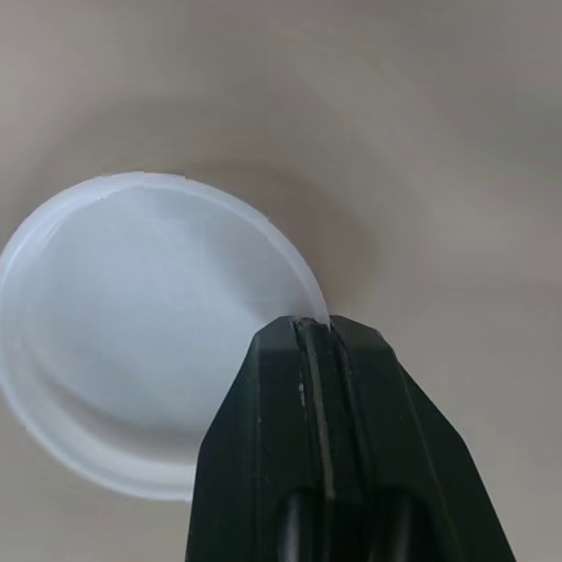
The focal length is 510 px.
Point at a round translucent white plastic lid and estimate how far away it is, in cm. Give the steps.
Location: (134, 288)
Edge pixels: (41, 443), (232, 197)
Apparent span = sqrt((232 - 41)^2 + (443 - 197)^2) = 311 px
Actual span: about 6.7 cm
Distance from the camera = focal length * actual span / apparent span = 510 * 6.7 / 311 = 11.0 cm
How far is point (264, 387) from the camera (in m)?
0.07
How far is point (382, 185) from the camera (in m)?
0.10
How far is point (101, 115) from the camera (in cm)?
10.3
